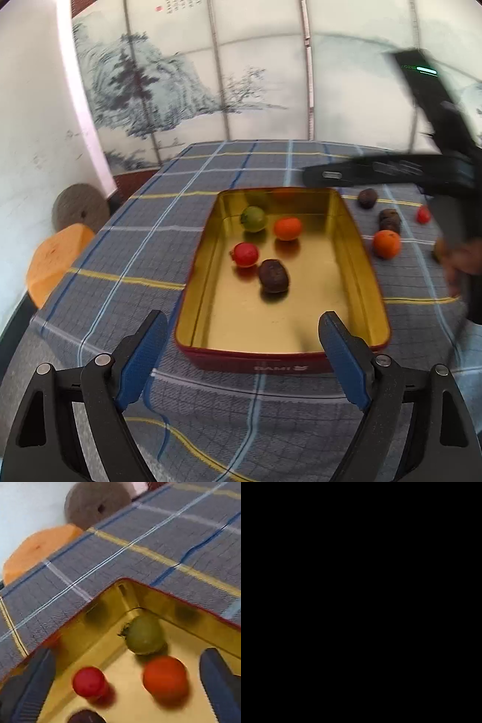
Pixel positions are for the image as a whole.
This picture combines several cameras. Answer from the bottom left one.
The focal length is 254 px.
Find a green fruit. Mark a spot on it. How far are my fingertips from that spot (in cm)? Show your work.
Where the fingertips would meet: pixel (129, 658), depth ≈ 12.9 cm
Green fruit: pixel (143, 634), depth ≈ 22.1 cm
Forward = object depth − fingertip depth = 22.1 − 12.9 = 9.2 cm
Right of the fingertips ≈ 1.4 cm
Down from the fingertips ≈ 0.4 cm
Distance = √(forward² + right² + down²) = √(9.2² + 1.4² + 0.4²) = 9.3 cm
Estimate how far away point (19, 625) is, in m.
0.334
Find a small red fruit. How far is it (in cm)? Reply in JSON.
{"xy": [89, 681], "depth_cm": 20.6}
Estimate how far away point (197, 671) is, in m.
0.207
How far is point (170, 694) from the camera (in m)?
0.179
